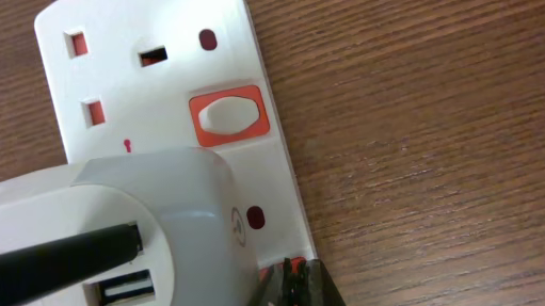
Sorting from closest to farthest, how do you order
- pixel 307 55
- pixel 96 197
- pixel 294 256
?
1. pixel 96 197
2. pixel 294 256
3. pixel 307 55

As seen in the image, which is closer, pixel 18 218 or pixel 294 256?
pixel 18 218

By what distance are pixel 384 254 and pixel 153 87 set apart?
0.095m

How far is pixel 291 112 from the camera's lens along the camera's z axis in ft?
0.414

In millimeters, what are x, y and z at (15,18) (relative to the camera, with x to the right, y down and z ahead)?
(-102, -53, 141)

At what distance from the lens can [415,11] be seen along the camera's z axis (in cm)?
12.2

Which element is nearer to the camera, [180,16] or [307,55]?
[180,16]

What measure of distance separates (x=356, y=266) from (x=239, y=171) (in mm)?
57

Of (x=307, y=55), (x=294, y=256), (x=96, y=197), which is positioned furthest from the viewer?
(x=307, y=55)

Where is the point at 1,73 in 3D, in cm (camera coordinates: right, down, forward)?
(-10.7, -3.2, 14.1)

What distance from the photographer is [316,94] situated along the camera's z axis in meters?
0.126

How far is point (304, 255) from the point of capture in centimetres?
10.6

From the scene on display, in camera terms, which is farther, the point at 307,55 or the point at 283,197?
the point at 307,55

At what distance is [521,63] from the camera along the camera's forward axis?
0.118 meters

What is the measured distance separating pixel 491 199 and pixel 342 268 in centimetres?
5.7

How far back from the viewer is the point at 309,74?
0.126m

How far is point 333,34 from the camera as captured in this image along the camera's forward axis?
12.6 cm

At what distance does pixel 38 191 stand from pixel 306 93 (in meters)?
0.085

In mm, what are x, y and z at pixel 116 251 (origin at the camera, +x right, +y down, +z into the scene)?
(-27, 17, 61)

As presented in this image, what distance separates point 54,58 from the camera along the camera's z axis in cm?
11.0

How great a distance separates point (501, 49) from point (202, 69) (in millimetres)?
104

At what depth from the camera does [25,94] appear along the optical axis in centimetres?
13.9
